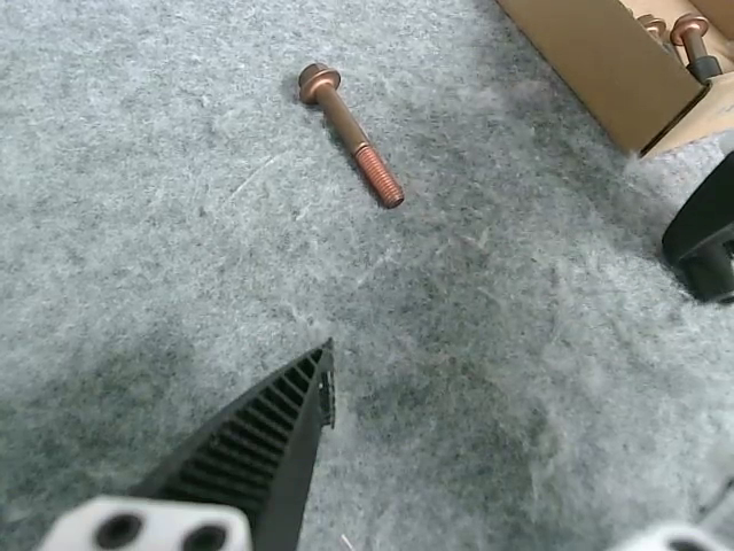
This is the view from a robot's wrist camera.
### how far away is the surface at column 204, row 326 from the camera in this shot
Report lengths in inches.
7

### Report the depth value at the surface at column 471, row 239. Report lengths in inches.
9

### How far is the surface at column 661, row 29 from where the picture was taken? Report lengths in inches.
13

